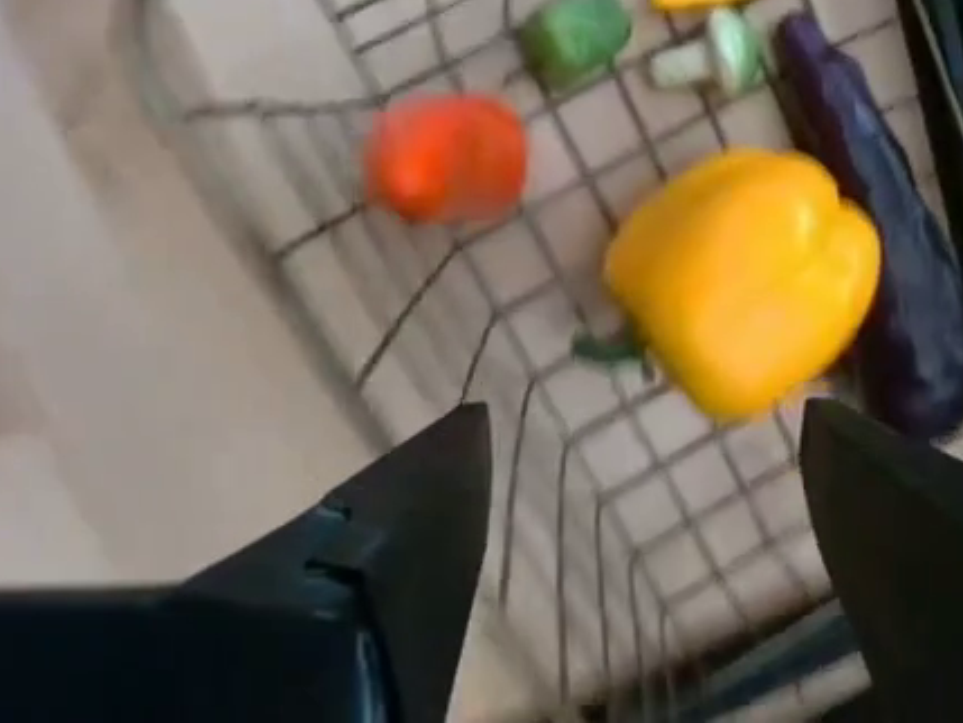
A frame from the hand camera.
gripper aperture needed for the yellow pepper at (741, 259)?
Options: 42.1 cm | 23.4 cm | 13.0 cm | 7.2 cm
Answer: 7.2 cm
depth of the yellow pepper at (741, 259)
Options: 5.3 cm | 10.4 cm | 20.6 cm | 40.8 cm
Answer: 20.6 cm
